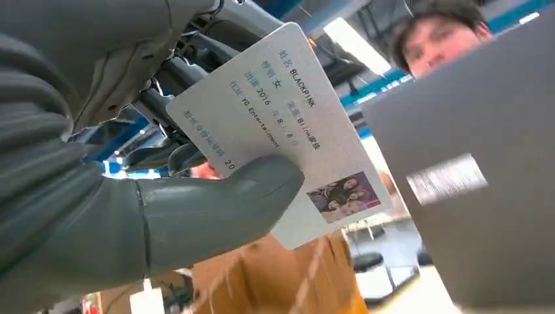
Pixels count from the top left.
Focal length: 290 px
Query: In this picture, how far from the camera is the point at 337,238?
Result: 8.4 inches, roughly.
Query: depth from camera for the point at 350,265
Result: Roughly 8.5 inches.
